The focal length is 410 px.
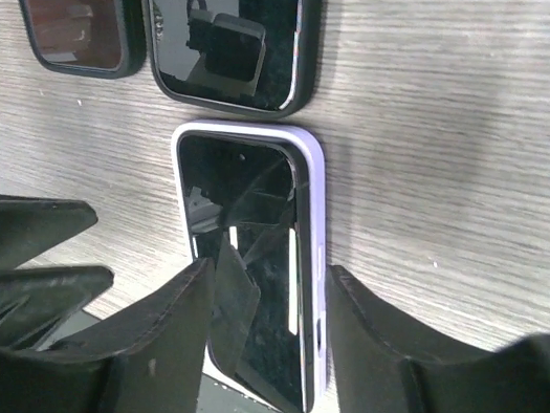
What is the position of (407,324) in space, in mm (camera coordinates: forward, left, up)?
(88, -29, -26)

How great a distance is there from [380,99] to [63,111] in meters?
0.19

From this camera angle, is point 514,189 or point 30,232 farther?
point 30,232

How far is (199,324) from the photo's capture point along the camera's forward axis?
12.3 cm

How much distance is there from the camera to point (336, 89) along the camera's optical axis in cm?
15.3

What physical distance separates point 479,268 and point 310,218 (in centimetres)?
6.6

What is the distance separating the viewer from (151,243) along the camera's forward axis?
0.25 m

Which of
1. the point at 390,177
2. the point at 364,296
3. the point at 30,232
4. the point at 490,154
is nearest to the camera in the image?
the point at 364,296

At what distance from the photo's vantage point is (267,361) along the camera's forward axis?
20.7cm

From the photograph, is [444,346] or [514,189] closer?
[444,346]

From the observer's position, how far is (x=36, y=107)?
0.25 metres

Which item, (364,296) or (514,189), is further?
(514,189)

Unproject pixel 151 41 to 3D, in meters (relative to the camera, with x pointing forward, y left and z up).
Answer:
(0.174, 0.052, 0.069)

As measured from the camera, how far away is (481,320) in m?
0.16

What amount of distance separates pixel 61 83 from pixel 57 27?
4.1 cm

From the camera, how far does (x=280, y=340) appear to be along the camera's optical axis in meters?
0.20

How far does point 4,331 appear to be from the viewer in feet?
0.57

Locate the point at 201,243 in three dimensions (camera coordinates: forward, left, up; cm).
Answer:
(20.3, 3.6, -1.9)

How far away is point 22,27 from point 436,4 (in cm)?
22.1

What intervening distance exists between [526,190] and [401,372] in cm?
10.1

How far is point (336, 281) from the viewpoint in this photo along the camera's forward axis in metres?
0.12

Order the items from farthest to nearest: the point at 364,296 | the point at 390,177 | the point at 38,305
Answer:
1. the point at 38,305
2. the point at 390,177
3. the point at 364,296

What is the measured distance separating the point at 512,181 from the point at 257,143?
3.59 inches
